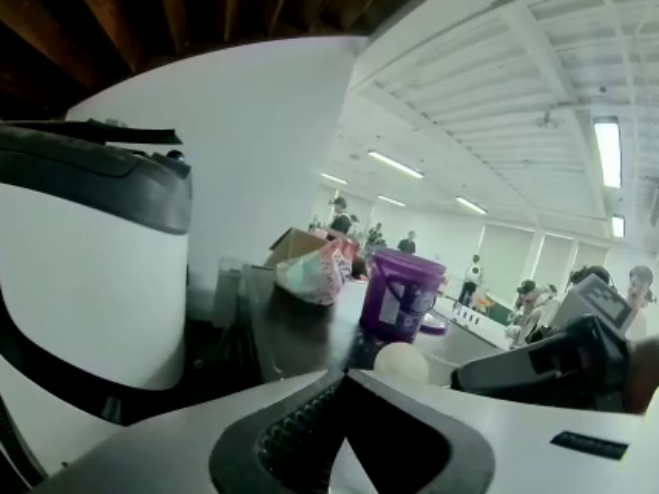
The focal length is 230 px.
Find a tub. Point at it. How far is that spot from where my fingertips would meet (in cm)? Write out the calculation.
Where the fingertips would meet: at (357, 362), depth ≈ 11.0 cm
Tub: at (398, 292), depth ≈ 44.3 cm
Ahead = object depth - fingertip depth = 44.3 - 11.0 = 33.3 cm
Right of the fingertips ≈ 10.3 cm
Down from the fingertips ≈ 2.0 cm
Total distance = √(ahead² + right² + down²) = √(33.3² + 10.3² + 2.0²) = 34.9 cm
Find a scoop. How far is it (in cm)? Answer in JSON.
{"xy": [402, 362], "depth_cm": 18.2}
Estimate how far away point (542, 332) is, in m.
0.20
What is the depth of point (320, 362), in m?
0.31
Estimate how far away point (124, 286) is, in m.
0.25
